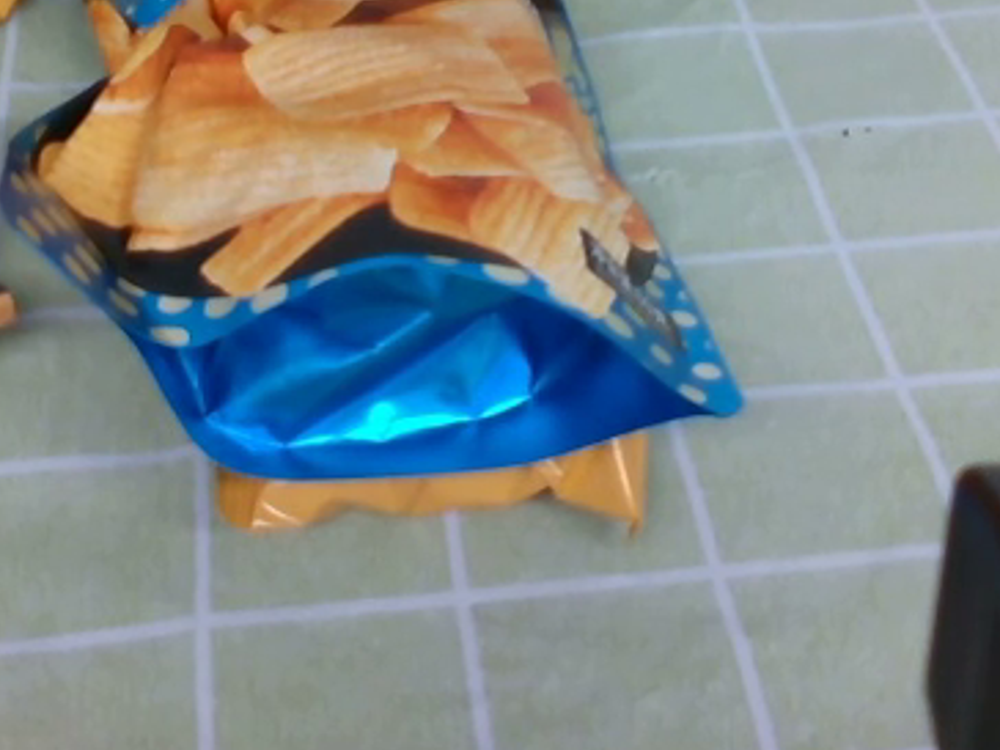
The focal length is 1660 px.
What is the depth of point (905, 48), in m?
0.43
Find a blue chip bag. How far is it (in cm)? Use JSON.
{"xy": [336, 193], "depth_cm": 28.9}
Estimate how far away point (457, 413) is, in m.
0.32
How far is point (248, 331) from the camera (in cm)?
30.1
